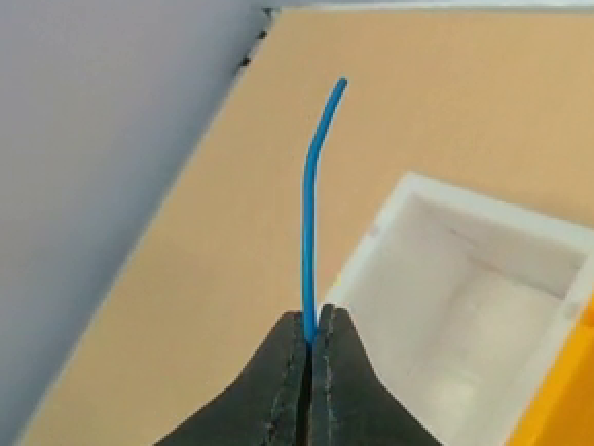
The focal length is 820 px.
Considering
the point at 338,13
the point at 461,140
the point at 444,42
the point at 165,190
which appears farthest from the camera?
the point at 165,190

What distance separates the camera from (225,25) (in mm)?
714

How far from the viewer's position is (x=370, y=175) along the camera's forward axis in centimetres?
52.5

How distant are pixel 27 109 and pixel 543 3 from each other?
375 millimetres

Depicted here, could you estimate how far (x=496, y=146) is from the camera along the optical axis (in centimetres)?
47.4

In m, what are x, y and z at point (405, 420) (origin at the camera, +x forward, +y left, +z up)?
(0.093, -0.013, -0.023)

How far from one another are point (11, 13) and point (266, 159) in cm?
20.9

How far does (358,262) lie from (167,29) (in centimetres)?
36.7

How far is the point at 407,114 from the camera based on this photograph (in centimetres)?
53.3

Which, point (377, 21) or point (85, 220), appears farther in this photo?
point (85, 220)

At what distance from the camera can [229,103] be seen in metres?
0.665

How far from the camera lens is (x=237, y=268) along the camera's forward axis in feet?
1.824

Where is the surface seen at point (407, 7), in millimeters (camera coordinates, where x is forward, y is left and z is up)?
(593, -82, 158)

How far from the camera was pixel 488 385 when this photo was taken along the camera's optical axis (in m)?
0.396

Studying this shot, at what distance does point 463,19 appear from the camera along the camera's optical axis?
55.0 cm

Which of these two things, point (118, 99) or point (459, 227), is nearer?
point (459, 227)

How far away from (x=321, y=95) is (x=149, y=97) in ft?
0.527
